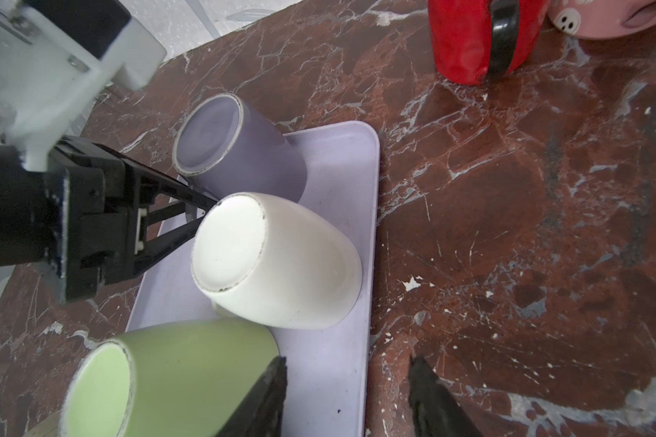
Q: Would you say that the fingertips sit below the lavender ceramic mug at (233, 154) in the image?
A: Yes.
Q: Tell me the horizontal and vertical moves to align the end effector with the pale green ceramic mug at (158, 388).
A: 9.5 cm to the left, 4.2 cm down.
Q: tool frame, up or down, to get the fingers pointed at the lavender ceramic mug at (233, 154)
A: Up.
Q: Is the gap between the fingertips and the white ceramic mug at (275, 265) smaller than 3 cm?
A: No.
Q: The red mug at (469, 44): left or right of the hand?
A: Right.
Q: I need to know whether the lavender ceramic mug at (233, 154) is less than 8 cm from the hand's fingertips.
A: No.
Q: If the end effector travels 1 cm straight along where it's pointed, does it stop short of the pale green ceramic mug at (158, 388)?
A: Yes.
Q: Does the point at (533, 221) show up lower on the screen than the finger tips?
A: No.
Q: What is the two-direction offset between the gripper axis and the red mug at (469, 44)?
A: 9.8 cm to the right, 11.7 cm up.
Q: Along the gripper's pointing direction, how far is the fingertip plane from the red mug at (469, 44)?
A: 16.6 cm.
